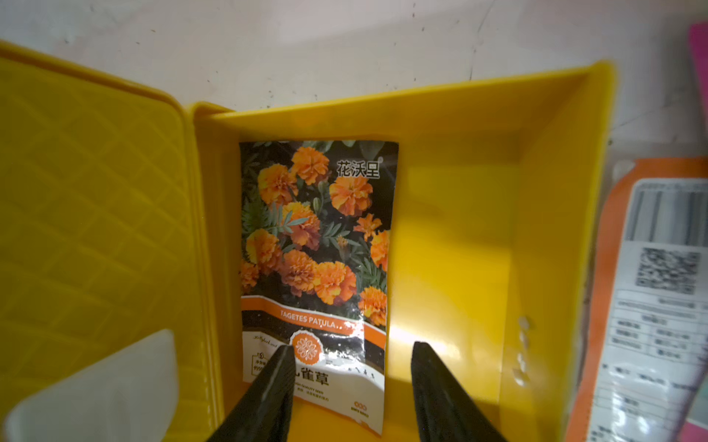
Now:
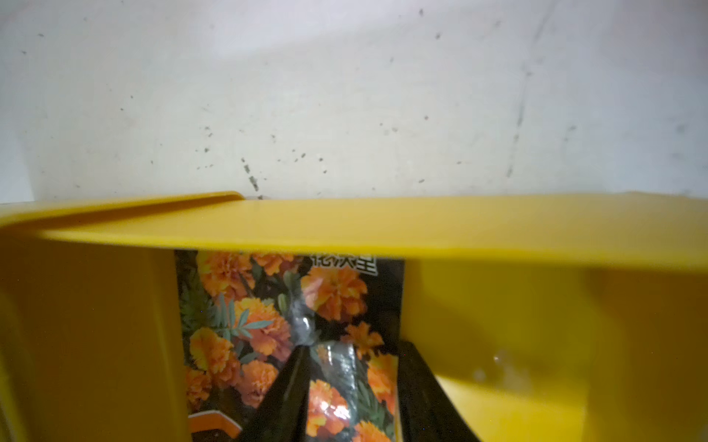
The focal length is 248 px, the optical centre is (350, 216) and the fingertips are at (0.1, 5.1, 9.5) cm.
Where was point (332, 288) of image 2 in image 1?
[350, 192]
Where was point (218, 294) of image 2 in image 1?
[271, 202]
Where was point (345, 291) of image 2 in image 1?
[358, 193]
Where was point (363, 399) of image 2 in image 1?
[367, 270]
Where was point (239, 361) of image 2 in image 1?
[282, 251]
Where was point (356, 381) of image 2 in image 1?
[363, 258]
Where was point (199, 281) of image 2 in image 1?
[258, 194]
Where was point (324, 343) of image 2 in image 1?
[342, 233]
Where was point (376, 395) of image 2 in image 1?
[375, 263]
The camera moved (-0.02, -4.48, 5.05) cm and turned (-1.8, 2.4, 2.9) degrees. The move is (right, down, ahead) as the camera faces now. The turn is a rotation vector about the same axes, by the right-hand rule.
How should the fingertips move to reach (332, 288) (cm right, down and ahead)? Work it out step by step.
Same point in image 1: (350, 192)
Lens distortion: small
With the camera's turn undone = (350, 192) rotated by (1.8, -2.4, -2.9) degrees = (338, 184)
Parallax in y = 184 - 288 = -104 px
Pixels from centre = 184 - 216 = -32 px
Depth = (focal length * move down - pixels from centre * move ahead) / parallax = (248 * (-4.48) - (-32) * 5.05) / (-104) = (-1111.04 - (-161.6)) / (-104) = -949.44 / (-104) = 9.1 cm
Right of the camera ~ -0.7 cm
Down from the camera ~ 2.5 cm
Offset = (right, down, depth) - fingertips = (-0.7, 2.5, 9.1) - (0.1, 5.1, 9.5) = (-0.8, -2.6, -0.4) cm
If I closed now, would that point be between the fingertips? no
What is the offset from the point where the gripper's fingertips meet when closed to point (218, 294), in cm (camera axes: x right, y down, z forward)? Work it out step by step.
Same point in image 1: (271, 202)
Lens distortion: small
With the camera's turn undone = (271, 202) rotated by (1.8, -2.4, -2.9) degrees = (258, 198)
Parallax in y = 198 - 294 = -96 px
Pixels from centre = 198 - 216 = -18 px
Depth = (focal length * move down - pixels from centre * move ahead) / parallax = (248 * (-4.48) - (-18) * 5.05) / (-96) = (-1111.04 - (-90.9)) / (-96) = -1020.14 / (-96) = 10.6 cm
Right of the camera ~ -5.7 cm
Down from the camera ~ 3.1 cm
Offset = (right, down, depth) - fingertips = (-5.7, 3.1, 10.6) - (0.1, 5.1, 9.5) = (-5.8, -2.0, 1.1) cm
If I closed now, would that point be between the fingertips? no
